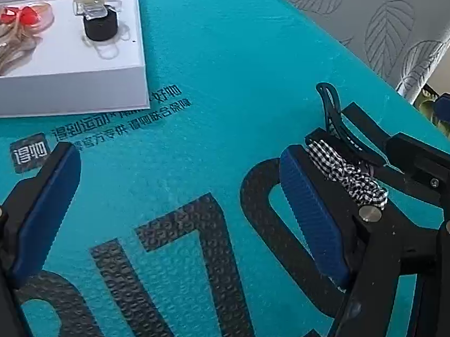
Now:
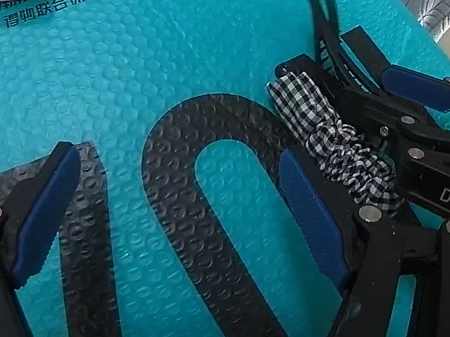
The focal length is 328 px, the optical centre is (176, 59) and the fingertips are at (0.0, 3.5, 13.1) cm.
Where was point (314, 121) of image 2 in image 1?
[329, 166]
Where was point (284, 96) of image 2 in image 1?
[312, 155]
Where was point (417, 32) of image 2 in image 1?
[394, 98]
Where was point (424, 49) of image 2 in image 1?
[400, 108]
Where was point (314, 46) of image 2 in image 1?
[325, 123]
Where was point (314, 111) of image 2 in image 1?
[329, 161]
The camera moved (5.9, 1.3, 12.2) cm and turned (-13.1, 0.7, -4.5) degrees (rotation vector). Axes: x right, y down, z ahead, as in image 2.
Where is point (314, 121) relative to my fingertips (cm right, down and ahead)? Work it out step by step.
Same point in image 1: (329, 166)
Lens distortion: too large to triangulate
Depth ≈ 14.5 cm
Right of the camera ≈ 6.6 cm
Down from the camera ≈ 3.0 cm
From the fingertips = (right, down, depth) - fingertips = (6.6, 3.0, 14.5) - (0.0, 3.5, 13.1) = (6.6, -0.5, 1.4) cm
Between the fingers? no
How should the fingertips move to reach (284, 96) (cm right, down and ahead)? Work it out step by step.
Same point in image 1: (312, 155)
Lens distortion: too large to triangulate
Depth ≈ 15.9 cm
Right of the camera ≈ 5.4 cm
Down from the camera ≈ 1.9 cm
From the fingertips = (right, down, depth) - fingertips = (5.4, 1.9, 15.9) - (0.0, 3.5, 13.1) = (5.4, -1.6, 2.8) cm
Between the fingers? no
